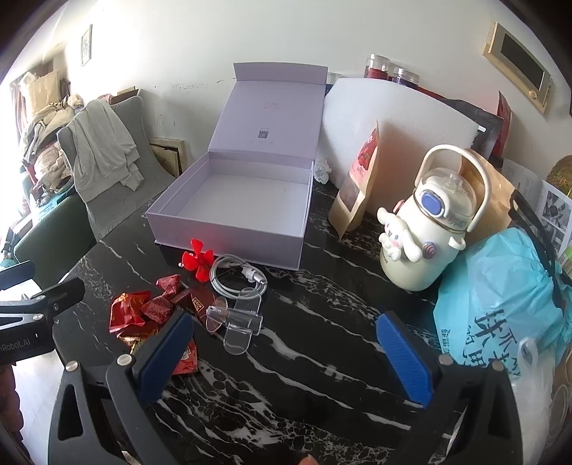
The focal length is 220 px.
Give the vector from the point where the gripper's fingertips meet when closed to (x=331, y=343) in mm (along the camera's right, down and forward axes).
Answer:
(50, 69, 93)

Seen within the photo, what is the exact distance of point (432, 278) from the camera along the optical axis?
0.237m

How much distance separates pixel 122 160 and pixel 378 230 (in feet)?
3.211

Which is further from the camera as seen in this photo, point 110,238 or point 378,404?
point 110,238

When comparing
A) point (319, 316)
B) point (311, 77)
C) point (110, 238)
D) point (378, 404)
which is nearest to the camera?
point (378, 404)

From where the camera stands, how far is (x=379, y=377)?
0.194 meters

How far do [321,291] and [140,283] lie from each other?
0.242 metres

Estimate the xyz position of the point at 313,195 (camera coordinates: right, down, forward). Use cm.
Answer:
(5.6, -10.2, 41.8)

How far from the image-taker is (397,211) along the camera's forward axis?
0.257 m

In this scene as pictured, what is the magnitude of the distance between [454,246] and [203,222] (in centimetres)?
29.5

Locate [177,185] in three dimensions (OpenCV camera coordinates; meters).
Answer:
(-0.180, -0.105, 0.329)

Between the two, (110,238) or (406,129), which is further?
(110,238)

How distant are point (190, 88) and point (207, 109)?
0.444 feet

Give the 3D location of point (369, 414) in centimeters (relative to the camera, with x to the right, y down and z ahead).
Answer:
(8.7, 17.0, 16.5)

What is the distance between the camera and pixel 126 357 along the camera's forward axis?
0.202ft

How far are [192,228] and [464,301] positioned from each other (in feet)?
1.135

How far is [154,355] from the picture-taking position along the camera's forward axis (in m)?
0.067

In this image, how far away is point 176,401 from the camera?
16.1 cm

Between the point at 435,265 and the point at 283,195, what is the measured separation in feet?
0.933

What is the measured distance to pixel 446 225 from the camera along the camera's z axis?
186mm

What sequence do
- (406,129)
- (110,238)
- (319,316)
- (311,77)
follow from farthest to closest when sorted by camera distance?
(311,77), (110,238), (406,129), (319,316)

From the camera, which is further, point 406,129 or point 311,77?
point 311,77

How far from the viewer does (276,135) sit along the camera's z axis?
40.2 centimetres

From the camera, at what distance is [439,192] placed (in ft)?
0.577

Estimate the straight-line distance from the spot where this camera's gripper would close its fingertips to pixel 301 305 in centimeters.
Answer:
13.0

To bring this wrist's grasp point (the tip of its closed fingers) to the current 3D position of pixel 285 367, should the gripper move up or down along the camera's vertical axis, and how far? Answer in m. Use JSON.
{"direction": "down", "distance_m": 0.086}

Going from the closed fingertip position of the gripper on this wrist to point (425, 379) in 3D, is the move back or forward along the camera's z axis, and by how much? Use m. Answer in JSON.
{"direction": "back", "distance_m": 0.074}
